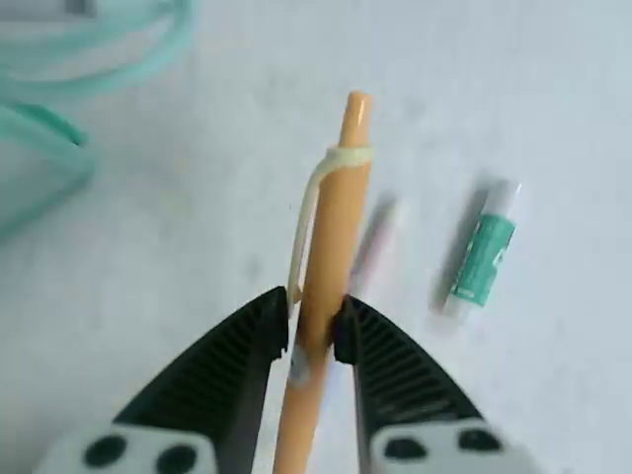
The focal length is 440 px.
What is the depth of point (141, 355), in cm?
23.2
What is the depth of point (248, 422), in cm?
9.4
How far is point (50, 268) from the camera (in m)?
0.227
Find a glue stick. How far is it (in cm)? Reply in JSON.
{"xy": [495, 227], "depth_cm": 22.8}
